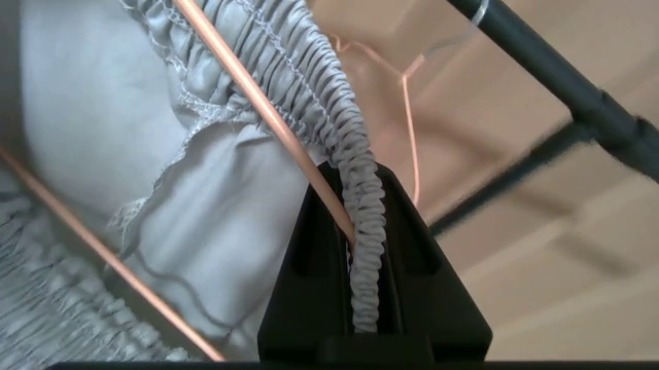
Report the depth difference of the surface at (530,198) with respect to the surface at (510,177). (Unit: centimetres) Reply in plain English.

Around 22.9 centimetres, I think.

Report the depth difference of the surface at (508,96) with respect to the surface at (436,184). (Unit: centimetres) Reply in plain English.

Around -12.1 centimetres, I think.

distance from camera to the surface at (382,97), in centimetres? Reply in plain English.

I'd say 49.9 centimetres.

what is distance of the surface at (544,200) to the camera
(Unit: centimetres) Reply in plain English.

It's 54.7 centimetres away.

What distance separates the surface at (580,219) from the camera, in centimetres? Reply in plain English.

Depth: 55.9 centimetres.

